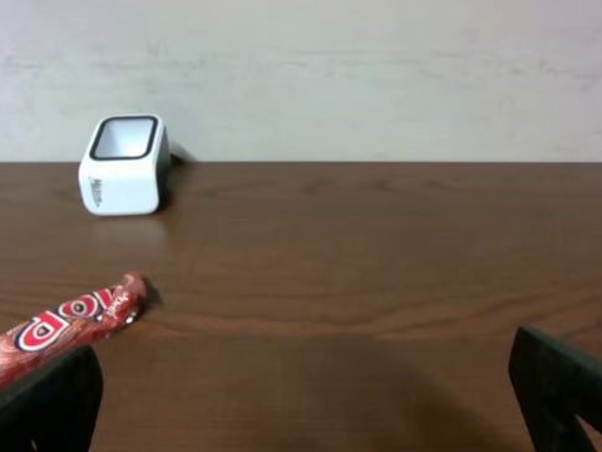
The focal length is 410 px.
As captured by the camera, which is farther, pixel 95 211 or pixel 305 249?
pixel 95 211

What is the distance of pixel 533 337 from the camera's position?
0.088 metres

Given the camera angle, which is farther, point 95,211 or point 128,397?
point 95,211

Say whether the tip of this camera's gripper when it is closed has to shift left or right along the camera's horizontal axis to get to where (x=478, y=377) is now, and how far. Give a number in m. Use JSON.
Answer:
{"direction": "right", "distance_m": 0.125}

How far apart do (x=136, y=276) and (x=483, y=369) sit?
0.286 metres

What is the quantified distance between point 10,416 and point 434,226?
1.419ft

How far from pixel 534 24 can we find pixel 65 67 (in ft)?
2.015

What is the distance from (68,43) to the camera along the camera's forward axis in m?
0.527

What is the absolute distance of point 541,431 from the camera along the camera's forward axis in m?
0.086

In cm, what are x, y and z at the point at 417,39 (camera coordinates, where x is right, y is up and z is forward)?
(14.8, 23.8, 51.8)

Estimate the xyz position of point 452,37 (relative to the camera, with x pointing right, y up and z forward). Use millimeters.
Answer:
(192, 240, 516)

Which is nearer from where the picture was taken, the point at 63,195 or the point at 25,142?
the point at 63,195

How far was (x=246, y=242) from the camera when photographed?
0.427 meters

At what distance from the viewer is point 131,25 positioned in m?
0.515

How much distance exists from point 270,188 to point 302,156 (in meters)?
0.099

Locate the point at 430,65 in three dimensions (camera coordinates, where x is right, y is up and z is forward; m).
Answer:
(0.171, 0.210, 0.534)

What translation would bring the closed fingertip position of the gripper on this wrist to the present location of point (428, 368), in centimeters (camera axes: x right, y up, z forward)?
(9.2, -6.6, 19.4)

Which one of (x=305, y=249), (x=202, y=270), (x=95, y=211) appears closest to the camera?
(x=202, y=270)

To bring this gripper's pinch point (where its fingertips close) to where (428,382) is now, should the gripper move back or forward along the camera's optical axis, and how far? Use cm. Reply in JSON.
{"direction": "forward", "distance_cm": 18.5}

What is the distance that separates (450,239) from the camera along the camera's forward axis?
429mm

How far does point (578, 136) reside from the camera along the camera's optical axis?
1.900 ft

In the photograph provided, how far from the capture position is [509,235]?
435 mm

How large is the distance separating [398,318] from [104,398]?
0.733 ft

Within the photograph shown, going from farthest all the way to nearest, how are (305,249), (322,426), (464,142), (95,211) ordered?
(464,142) > (95,211) > (305,249) > (322,426)

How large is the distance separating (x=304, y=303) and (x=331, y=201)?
0.184 metres

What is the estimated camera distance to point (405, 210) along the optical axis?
18.95 inches

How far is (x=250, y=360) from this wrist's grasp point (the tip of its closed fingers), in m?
0.215
